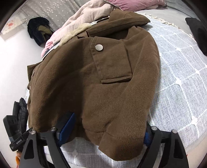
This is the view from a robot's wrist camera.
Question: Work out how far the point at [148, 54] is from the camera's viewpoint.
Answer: 0.100 metres

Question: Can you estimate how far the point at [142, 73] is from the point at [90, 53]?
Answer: 0.100 metres

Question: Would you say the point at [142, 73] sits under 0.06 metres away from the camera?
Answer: no

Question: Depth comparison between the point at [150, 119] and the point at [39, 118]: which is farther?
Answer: the point at [150, 119]

